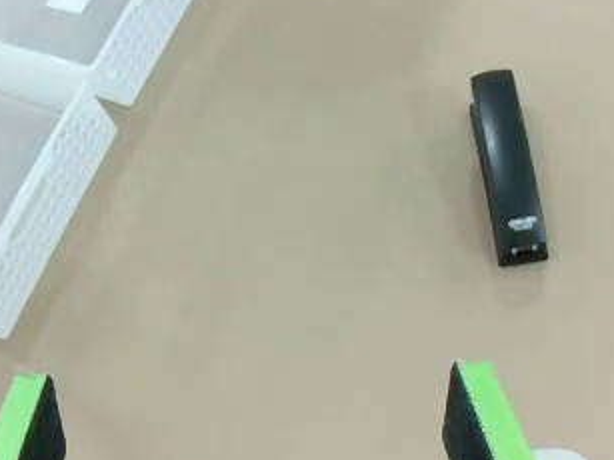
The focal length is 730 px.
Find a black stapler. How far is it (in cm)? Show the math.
Location: (507, 171)
Edge pixels: (489, 70), (525, 263)
Size in the image = √((525 − 489)² + (263 − 70)²) = 196 px
Actual size ≈ 12.2 cm
Depth = focal length × actual size / size in the image = 730 × 12.2 / 196 = 45.4 cm
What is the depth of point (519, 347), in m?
0.417
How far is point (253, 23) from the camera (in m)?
0.587
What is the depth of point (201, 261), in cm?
51.4
